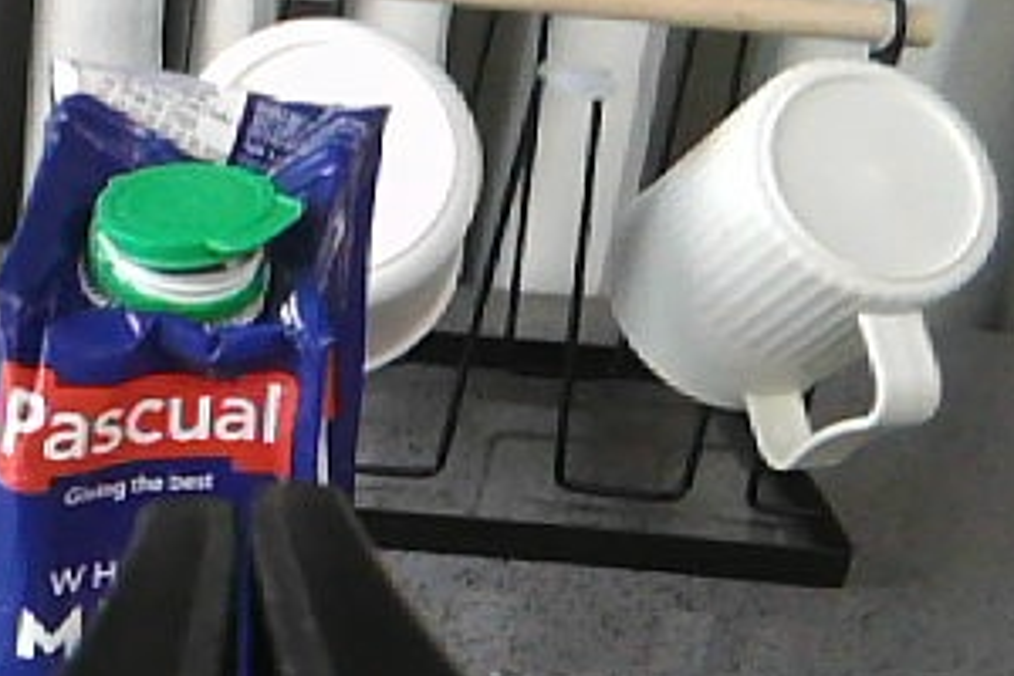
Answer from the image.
the cup at <789, 248> width, estimated	11.2 centimeters.
